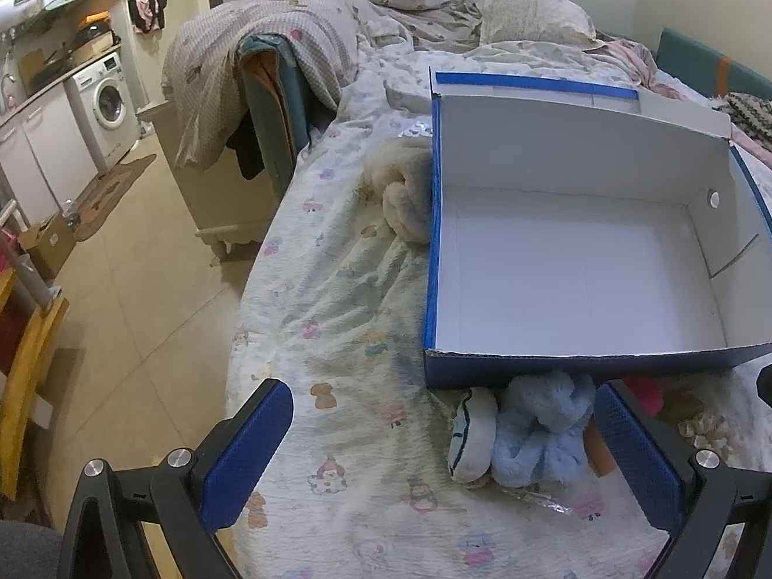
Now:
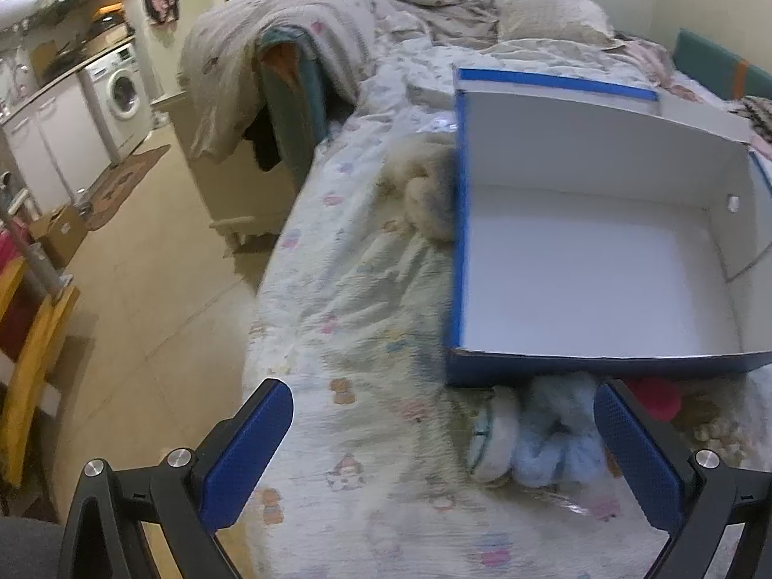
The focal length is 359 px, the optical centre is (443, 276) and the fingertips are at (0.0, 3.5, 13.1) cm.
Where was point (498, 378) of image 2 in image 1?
[477, 379]
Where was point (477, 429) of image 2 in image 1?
[456, 430]
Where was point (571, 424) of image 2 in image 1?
[548, 422]
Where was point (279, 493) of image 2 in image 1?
[263, 497]
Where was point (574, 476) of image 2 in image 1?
[554, 476]
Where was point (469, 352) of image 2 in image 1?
[443, 354]
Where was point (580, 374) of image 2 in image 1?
[556, 373]
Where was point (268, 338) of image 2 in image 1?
[251, 344]
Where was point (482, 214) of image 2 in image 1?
[460, 216]
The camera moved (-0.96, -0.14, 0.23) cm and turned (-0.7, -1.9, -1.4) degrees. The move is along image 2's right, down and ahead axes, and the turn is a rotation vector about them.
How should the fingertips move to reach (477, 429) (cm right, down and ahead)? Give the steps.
Same point in image 1: (456, 430)
Lens distortion: too large to triangulate
Depth ≈ 21.9 cm
Right of the camera ≈ 2.2 cm
Down from the camera ≈ 10.1 cm
From the fingertips = (right, down, depth) - fingertips = (2.2, 10.1, 21.9) - (0.0, 3.5, 13.1) = (2.2, 6.6, 8.8) cm
Between the fingers? no
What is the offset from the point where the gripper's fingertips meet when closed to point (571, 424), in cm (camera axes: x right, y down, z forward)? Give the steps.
Same point in image 1: (548, 422)
Lens distortion: too large to triangulate
Depth ≈ 19.9 cm
Right of the camera ≈ 7.9 cm
Down from the camera ≈ 9.2 cm
From the fingertips = (right, down, depth) - fingertips = (7.9, 9.2, 19.9) - (0.0, 3.5, 13.1) = (7.9, 5.7, 6.8) cm
Between the fingers? no
